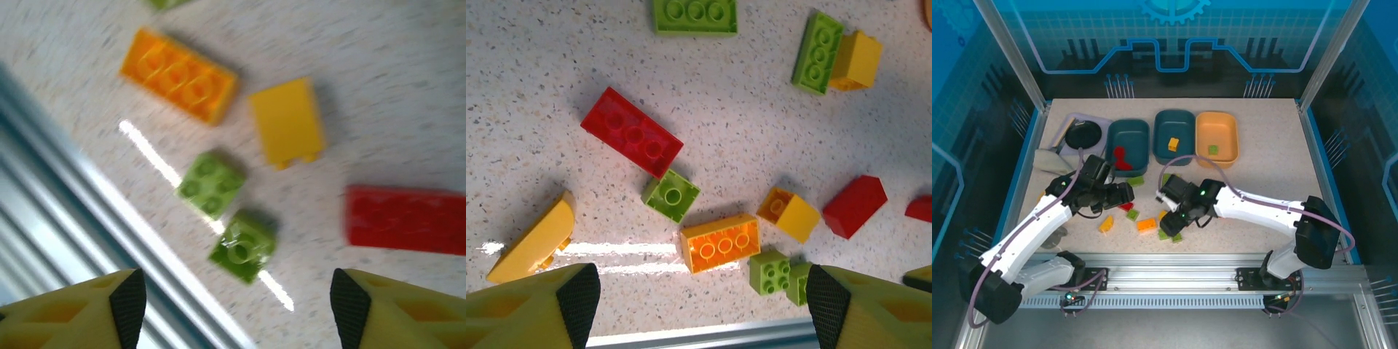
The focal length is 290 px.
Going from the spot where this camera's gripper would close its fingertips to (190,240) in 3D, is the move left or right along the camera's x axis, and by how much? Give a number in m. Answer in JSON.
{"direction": "left", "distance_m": 0.032}

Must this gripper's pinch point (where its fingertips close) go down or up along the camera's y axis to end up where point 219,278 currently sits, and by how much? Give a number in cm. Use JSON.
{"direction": "down", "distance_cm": 3.6}

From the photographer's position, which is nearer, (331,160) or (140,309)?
(140,309)

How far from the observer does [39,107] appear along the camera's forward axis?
206mm

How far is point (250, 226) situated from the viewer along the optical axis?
0.548ft

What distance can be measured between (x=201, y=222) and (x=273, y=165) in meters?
0.06

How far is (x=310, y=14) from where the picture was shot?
0.17 metres

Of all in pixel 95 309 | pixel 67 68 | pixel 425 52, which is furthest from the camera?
pixel 67 68

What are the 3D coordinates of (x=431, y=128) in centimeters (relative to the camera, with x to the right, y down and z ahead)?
(11.4, -2.8, 16.3)

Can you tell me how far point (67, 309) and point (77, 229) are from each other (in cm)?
16.3

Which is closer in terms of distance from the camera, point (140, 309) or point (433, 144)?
point (140, 309)

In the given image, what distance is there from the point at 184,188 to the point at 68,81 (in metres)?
0.12

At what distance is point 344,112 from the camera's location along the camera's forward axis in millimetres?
170

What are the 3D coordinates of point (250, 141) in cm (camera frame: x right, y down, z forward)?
(1.1, -2.3, 18.1)

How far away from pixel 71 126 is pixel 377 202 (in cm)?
20.5

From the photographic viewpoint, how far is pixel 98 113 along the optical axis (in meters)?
0.20

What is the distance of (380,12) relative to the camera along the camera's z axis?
0.16 m

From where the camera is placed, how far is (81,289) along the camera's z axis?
75 mm

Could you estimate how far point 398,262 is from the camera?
176 millimetres

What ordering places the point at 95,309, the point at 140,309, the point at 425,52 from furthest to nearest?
the point at 425,52 > the point at 140,309 > the point at 95,309

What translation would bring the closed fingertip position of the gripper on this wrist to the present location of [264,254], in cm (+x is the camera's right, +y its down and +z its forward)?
(1.7, 1.0, 7.4)

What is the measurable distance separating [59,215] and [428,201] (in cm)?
24.5

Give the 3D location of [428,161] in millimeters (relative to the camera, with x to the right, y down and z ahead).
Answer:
(115, -9, 166)

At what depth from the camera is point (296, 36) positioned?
0.553ft

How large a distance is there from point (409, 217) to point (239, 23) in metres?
0.15

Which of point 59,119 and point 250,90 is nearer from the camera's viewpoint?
point 250,90

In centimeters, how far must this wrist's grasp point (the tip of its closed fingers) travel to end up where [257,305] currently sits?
11.7
